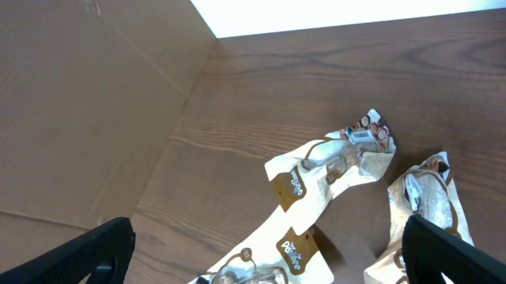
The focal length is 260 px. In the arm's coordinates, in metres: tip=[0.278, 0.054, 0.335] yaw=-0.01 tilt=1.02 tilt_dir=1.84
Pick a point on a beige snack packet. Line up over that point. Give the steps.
Beige snack packet: pixel (340, 162)
Where the gripper would land: (349, 271)
Offset right in the picture ~ 0.013 m (measured in the arm's xy plane; from this camera angle, the point appears left of the landing spot)
Offset up in the picture ~ 0.158 m
Picture right, in the arm's axes = (cos(yaw), sin(yaw)) = (cos(-0.01), sin(-0.01)) = (1.000, -0.010)
Picture up, in the arm's axes = (-sin(yaw), cos(yaw)) = (0.010, 1.000)
Move = offset right * picture right + offset up * picture up = 0.013 * (1.000, -0.010) + 0.158 * (0.010, 1.000) = (0.015, 0.158) m
Target = tip + move = (0.278, 0.054) + (0.015, 0.158) = (0.293, 0.212) m
Distance to move = sqrt(0.015**2 + 0.158**2) = 0.159 m
Lined up before moving (within 0.02 m)? 0.159 >= 0.02, so no
